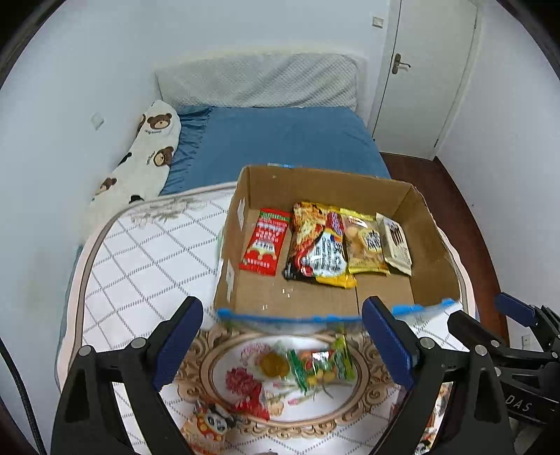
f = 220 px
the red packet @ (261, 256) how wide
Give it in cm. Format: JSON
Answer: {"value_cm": 5}
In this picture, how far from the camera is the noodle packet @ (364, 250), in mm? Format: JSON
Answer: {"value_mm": 348}
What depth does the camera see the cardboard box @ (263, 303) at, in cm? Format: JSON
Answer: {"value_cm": 31}
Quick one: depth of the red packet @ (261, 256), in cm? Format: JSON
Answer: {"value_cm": 35}
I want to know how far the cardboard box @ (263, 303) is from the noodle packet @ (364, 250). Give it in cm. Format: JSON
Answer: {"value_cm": 19}
